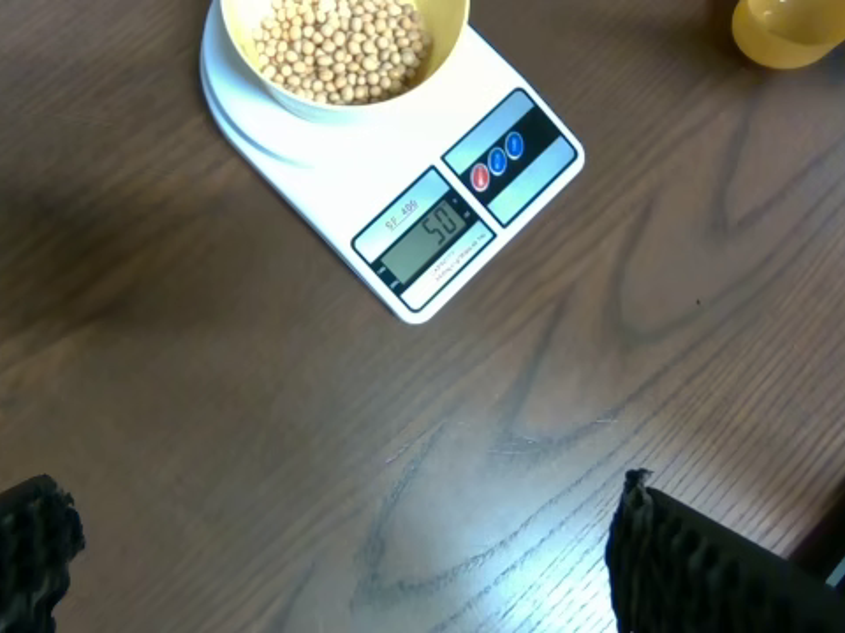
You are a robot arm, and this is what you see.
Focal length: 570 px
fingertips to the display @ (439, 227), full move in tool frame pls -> Right: 5.2 centimetres; down: 2.6 centimetres; forward: 24.6 centimetres
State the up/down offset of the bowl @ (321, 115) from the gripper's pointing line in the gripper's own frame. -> Up: 3.8 centimetres
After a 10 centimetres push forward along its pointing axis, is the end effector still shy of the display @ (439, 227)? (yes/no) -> Yes
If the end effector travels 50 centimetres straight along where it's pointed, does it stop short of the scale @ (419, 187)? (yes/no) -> No
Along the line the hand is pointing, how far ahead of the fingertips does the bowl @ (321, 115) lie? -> Approx. 22.5 centimetres
